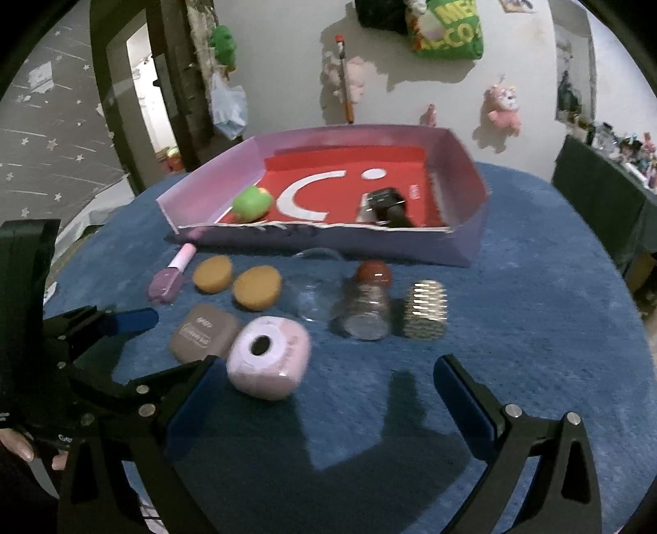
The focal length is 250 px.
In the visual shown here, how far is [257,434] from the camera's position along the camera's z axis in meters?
0.119

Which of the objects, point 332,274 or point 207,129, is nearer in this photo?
point 332,274

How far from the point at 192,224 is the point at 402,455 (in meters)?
0.318

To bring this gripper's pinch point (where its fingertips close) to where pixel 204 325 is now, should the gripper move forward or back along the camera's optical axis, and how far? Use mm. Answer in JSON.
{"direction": "forward", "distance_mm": 26}

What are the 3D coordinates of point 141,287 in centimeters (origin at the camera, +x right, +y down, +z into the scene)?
(-21.3, 0.3, 22.8)

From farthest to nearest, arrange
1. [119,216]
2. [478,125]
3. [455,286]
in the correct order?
[478,125] → [119,216] → [455,286]

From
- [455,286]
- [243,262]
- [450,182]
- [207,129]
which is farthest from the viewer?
[207,129]

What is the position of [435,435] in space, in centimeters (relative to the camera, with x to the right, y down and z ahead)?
(5.5, 7.8, 10.6)

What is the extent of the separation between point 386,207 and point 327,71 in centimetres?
115.0

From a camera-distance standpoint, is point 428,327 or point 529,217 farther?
point 529,217

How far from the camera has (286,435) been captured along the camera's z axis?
4.64 inches

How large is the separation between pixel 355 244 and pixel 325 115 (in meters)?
1.228

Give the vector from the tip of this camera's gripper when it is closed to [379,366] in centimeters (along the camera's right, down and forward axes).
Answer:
(2.8, 1.1, 1.1)

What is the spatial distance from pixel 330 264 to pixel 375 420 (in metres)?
0.129

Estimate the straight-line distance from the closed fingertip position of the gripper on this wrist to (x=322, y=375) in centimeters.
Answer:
2.1

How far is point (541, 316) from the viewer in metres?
0.138

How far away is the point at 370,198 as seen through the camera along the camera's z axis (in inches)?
9.36

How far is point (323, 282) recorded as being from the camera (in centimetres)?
19.5

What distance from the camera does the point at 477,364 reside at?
128 mm

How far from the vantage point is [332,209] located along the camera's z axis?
271 mm

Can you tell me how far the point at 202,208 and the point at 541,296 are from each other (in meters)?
0.383

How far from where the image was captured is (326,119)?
1104mm

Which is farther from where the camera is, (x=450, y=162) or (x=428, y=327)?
(x=450, y=162)

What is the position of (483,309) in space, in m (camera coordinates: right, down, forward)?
(0.109, 0.018, 0.154)

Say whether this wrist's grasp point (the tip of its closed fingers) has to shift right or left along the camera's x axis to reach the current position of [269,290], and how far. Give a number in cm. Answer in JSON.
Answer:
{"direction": "left", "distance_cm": 4.3}

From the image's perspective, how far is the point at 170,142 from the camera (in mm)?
3441

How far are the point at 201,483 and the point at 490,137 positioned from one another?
1.454 m
